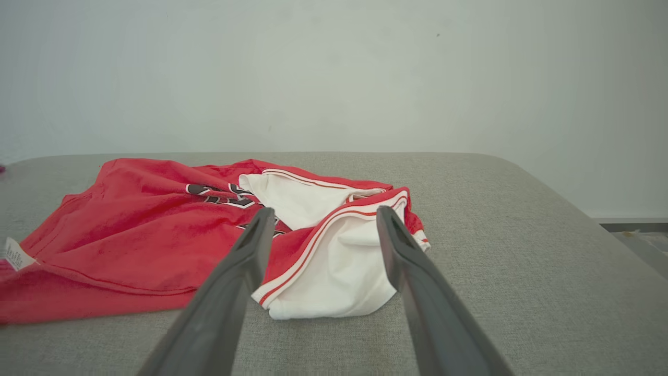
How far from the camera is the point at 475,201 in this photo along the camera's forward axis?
328 millimetres

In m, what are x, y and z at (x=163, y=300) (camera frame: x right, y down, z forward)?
(-0.138, 0.074, 0.202)

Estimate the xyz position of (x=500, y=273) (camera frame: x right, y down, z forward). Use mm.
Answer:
(153, 60, 233)

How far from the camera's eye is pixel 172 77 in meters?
0.580

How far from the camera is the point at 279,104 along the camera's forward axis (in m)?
0.609

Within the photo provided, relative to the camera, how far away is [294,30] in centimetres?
53.3

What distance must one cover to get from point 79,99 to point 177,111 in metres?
0.250

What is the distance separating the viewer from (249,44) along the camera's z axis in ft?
1.794

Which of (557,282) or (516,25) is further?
(516,25)

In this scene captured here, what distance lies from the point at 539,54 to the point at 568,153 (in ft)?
0.928

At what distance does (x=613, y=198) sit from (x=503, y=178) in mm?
660

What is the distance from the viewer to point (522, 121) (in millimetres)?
622

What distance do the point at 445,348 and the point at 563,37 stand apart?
0.779 metres

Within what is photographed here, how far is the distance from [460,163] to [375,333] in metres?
0.356

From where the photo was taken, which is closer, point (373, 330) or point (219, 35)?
point (373, 330)

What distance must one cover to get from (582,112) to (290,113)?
28.31 inches

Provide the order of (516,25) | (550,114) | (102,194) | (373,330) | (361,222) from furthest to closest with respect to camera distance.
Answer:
(550,114) > (516,25) > (102,194) > (361,222) > (373,330)

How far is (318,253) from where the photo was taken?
0.684 ft

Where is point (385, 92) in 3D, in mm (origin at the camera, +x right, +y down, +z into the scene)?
(118, -269, 593)

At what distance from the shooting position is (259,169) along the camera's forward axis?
0.355 meters

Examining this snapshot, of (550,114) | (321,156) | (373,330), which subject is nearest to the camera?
(373,330)

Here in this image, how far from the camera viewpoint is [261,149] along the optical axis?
66.6 centimetres

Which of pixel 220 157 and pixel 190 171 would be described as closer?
pixel 190 171
